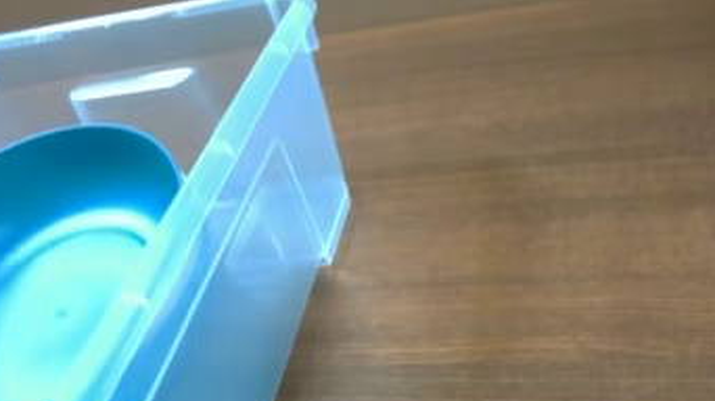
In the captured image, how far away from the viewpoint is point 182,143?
457 mm

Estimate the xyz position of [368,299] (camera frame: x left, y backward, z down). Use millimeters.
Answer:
(-7, -376, 55)

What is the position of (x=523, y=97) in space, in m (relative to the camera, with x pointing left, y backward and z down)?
(-0.120, -0.482, -0.074)

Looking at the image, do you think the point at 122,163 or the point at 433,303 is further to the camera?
the point at 122,163

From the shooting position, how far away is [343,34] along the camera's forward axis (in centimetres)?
64.1

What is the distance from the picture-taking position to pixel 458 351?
32.9 centimetres

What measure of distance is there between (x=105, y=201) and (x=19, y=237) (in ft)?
0.185

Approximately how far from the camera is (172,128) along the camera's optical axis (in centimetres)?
45.3

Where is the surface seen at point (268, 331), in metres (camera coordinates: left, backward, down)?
(0.041, -0.331, 0.063)

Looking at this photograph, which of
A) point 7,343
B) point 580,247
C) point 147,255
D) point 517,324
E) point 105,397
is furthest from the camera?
point 7,343

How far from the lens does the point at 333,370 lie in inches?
13.60

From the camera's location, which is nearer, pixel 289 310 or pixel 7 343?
pixel 289 310

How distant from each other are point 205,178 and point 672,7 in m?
0.423

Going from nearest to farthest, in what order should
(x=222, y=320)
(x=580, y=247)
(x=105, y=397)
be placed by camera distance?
(x=105, y=397), (x=222, y=320), (x=580, y=247)

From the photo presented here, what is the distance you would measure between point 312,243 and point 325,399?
0.091 meters

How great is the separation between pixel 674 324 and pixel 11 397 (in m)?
0.343

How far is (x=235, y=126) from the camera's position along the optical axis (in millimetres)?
295

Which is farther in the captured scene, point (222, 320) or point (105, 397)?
point (222, 320)

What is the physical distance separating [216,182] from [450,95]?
0.914ft

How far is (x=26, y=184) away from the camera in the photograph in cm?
43.9

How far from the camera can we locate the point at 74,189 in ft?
1.442

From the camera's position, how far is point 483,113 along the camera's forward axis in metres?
0.479

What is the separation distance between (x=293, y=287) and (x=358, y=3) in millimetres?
359
